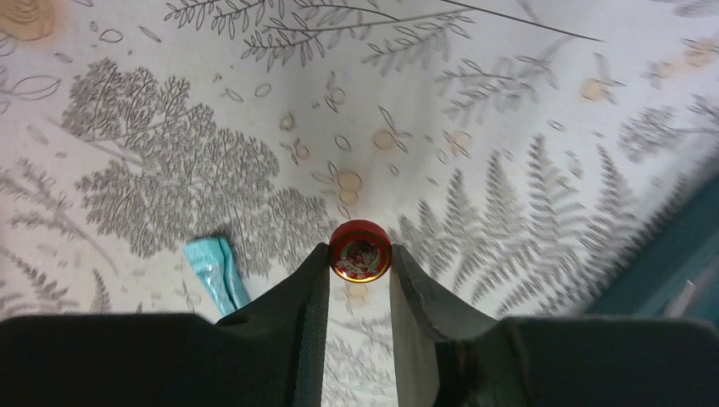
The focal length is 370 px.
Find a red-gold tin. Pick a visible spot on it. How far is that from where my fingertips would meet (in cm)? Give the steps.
Where the fingertips would meet: at (361, 253), depth: about 14.9 cm
Red-gold tin: at (360, 246), depth: about 14.2 cm
Forward = object depth - fingertip depth = 14.2 - 14.9 = -0.7 cm
Right of the fingertips: about 0.0 cm
Down from the fingertips: about -0.3 cm
Distance = sqrt(forward^2 + right^2 + down^2) = sqrt((-0.7)^2 + 0.0^2 + (-0.3)^2) = 0.8 cm
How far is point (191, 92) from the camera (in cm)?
14.8
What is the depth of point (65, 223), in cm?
17.3
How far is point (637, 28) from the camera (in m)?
0.140
